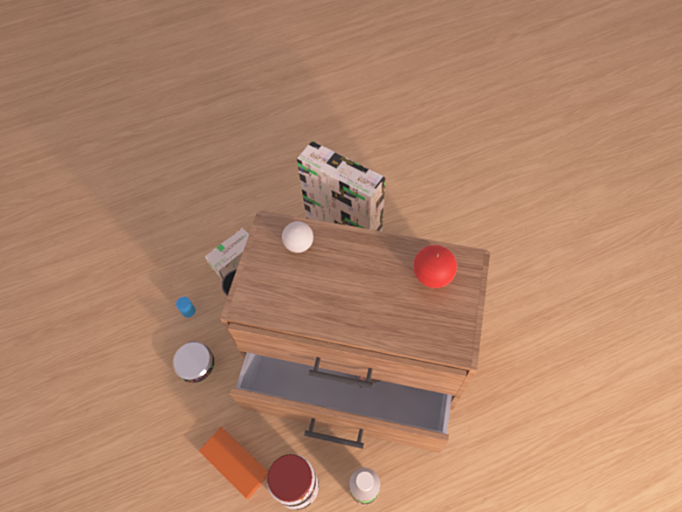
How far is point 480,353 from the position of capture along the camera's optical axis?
1.227 metres

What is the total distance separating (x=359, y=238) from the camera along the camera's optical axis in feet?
3.446

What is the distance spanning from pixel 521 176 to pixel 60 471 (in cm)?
125.7

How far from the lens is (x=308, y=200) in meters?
1.271

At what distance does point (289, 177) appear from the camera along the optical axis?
4.819 ft

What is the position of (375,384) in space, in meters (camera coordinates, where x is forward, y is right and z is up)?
(1.188, 0.074, -0.273)

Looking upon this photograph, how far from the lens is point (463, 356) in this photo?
36.81 inches

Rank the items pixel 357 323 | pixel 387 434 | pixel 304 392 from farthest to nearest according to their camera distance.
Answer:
pixel 304 392 > pixel 387 434 > pixel 357 323

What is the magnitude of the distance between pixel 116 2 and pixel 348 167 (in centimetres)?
120.2

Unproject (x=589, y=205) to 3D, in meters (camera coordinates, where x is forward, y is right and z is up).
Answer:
(1.398, 0.621, 0.125)

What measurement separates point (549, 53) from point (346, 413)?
1.237m

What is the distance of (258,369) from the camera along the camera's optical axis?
3.978ft

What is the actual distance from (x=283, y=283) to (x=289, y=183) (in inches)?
20.02

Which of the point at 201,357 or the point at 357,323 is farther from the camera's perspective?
the point at 201,357

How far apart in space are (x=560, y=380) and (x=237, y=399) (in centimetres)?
67.7

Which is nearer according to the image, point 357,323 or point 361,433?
point 357,323

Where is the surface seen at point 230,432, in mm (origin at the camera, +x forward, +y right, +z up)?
(1163, -228, -366)

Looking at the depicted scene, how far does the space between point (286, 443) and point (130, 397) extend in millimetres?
355

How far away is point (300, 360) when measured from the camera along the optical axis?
105.7 centimetres

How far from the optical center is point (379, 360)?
95.4cm

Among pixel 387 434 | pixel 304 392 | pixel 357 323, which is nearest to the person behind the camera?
pixel 357 323

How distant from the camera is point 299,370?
120.8cm
